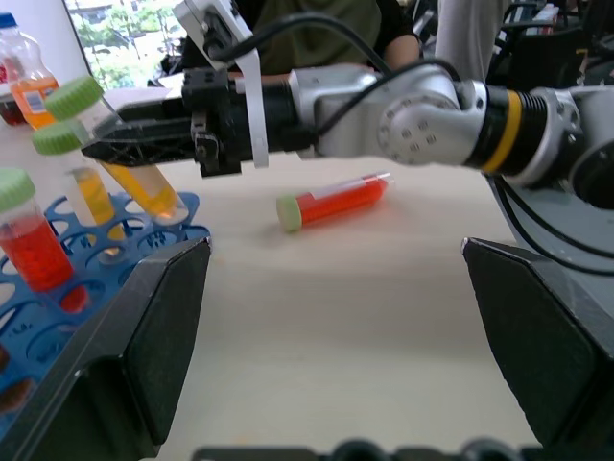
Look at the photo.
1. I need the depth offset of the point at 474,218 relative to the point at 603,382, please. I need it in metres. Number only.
0.286
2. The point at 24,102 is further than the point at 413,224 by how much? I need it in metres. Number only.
0.218
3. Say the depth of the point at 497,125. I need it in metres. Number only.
0.239
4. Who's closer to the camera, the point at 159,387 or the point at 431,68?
point at 159,387
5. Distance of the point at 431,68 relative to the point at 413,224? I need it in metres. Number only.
0.145
